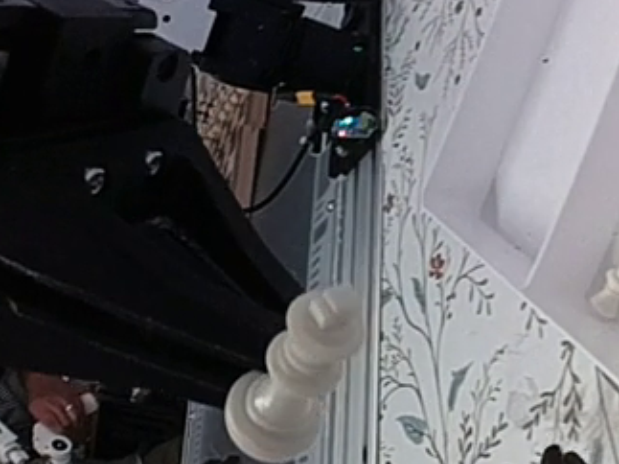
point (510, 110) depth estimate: 12.7 inches
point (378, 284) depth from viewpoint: 17.2 inches
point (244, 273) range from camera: 6.0 inches
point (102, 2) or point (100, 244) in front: Point (100, 244)
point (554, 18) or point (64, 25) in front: Point (64, 25)
